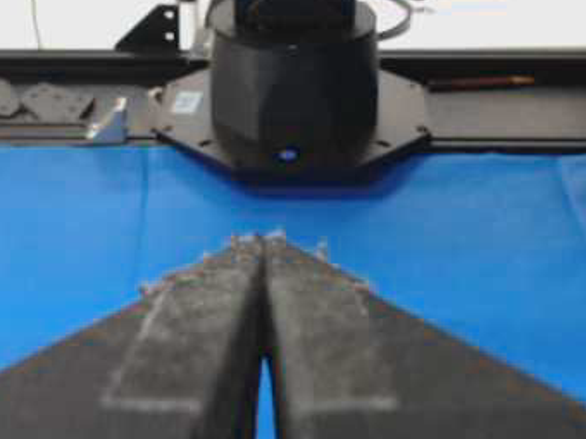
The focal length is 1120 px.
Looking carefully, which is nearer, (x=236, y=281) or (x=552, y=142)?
(x=236, y=281)

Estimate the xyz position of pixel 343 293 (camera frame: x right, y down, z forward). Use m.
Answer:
(0.006, 0.008, 0.125)

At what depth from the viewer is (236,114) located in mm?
781

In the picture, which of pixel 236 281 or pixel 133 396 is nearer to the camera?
pixel 133 396

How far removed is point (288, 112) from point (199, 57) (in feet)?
0.67

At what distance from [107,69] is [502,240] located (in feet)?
1.27

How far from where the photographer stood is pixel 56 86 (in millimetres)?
927

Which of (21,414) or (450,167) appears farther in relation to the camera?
(450,167)

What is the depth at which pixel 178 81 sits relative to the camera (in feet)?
2.88

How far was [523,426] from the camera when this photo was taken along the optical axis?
8.5 cm

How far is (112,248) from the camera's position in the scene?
699 mm

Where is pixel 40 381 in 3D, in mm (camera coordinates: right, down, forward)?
(-22, 14, 96)

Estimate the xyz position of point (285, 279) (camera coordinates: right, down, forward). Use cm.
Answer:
(-0.1, 0.7, 13.2)

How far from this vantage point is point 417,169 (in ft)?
2.62

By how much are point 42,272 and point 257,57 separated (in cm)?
20.0

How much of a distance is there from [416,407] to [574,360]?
0.55m

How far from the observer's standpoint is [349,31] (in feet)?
2.45

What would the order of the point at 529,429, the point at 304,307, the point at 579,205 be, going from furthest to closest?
the point at 579,205 > the point at 304,307 > the point at 529,429

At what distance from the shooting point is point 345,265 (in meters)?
0.69

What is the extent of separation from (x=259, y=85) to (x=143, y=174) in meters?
0.10

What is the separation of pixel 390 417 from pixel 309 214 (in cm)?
65.5

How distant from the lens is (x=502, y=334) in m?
0.63

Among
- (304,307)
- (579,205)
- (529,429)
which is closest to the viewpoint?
(529,429)
